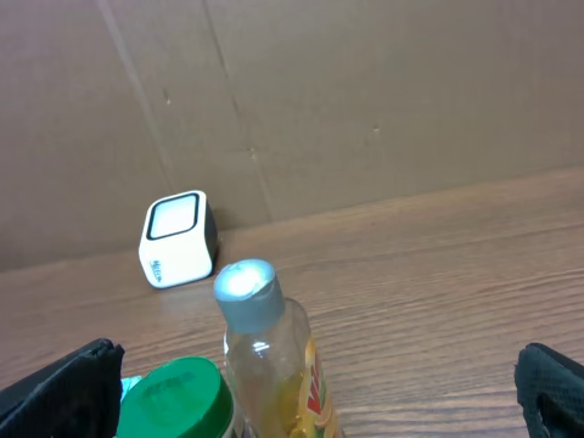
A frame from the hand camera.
Q: Because of the green-lidded jar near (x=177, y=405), which side of the frame is the risky lane, right or left?
A: left
Q: A speaker who always confuses left and right asks for 'the right one' of the green-lidded jar and the yellow bottle near (x=274, y=360) in this picture. Which do they actually want, the green-lidded jar or the yellow bottle near (x=274, y=360)?
A: the green-lidded jar
Q: If a banner gradually covered the image from the bottom up, which of the yellow bottle near (x=274, y=360) or the silver cap near (x=247, y=287) would be hidden first?
A: the yellow bottle
